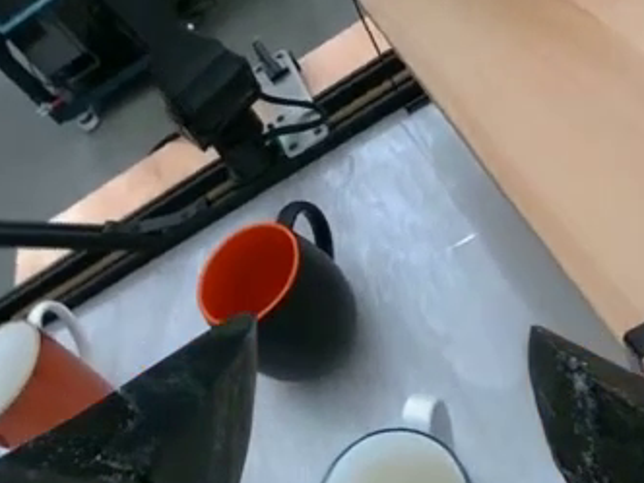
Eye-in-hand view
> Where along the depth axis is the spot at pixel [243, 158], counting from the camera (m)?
The camera is 0.637 m from the spot at pixel [243, 158].
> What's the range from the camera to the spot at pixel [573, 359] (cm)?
Somewhere near 8.8 cm.
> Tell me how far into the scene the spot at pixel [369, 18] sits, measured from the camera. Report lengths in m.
That's 0.504 m.
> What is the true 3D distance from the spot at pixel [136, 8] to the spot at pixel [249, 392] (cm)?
Estimated: 50.7 cm.
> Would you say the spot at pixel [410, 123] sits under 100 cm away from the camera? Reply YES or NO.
YES
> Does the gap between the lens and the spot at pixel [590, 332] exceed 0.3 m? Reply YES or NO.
YES
